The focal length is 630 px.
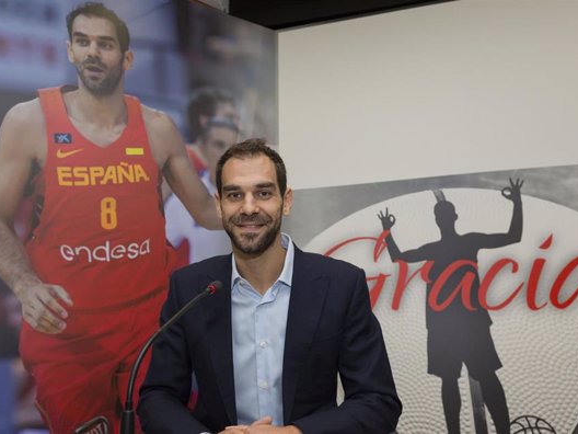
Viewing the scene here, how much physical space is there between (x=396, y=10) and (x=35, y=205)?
1.99 meters

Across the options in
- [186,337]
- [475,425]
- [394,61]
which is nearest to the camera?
[186,337]

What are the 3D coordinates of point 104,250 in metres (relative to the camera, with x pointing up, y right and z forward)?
(-0.13, -0.72, 2.45)

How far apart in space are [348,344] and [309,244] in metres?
1.27

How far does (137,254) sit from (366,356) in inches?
44.7

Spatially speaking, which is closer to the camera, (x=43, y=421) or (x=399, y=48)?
(x=43, y=421)

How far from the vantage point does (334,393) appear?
1.93 m

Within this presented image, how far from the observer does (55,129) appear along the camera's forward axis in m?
2.41

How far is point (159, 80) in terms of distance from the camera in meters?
2.78

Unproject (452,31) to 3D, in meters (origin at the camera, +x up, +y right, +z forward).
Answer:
(0.90, 0.79, 3.04)

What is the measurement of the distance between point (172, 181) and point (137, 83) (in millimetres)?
442

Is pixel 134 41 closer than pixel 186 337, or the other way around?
pixel 186 337

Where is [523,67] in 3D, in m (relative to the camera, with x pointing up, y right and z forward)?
(0.68, 1.07, 2.85)

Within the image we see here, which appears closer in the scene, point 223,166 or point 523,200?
point 223,166

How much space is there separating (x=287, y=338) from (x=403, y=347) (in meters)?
1.13

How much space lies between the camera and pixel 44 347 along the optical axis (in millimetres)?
2236

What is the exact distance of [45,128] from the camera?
2.38 m

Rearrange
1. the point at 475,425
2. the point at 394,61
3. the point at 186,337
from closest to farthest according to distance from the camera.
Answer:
the point at 186,337 → the point at 475,425 → the point at 394,61

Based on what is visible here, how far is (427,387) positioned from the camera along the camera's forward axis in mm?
2756

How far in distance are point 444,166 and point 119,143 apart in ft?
4.79

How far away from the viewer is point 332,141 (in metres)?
3.18

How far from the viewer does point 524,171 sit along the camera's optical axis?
2.77 meters

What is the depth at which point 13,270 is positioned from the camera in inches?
86.3
